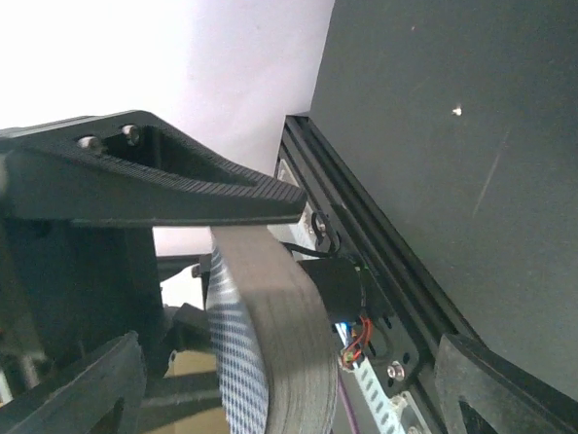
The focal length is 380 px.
The range from the camera to pixel 64,217 is 4 inches.
The range from the camera to pixel 455,147 is 10 inches.
The range from the camera to pixel 133,59 is 19 inches.
